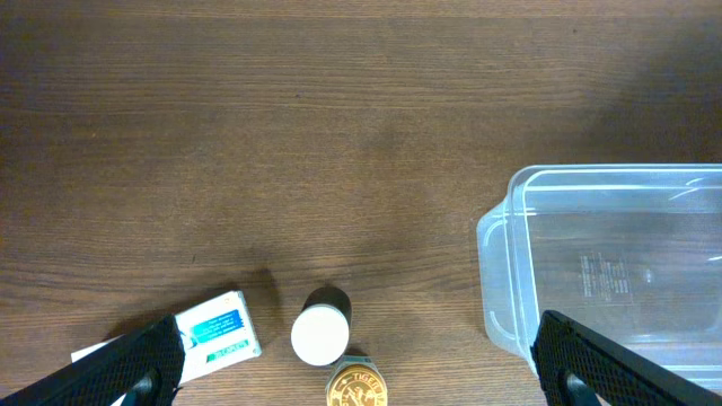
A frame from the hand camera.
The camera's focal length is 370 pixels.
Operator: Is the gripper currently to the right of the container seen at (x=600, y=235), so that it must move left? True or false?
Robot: False.
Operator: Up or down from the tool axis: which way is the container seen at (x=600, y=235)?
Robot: Down.
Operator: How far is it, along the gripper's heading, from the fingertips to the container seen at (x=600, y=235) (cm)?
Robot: 21 centimeters.
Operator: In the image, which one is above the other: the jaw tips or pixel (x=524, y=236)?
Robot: Pixel (x=524, y=236).
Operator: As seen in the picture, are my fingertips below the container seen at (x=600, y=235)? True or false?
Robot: True.
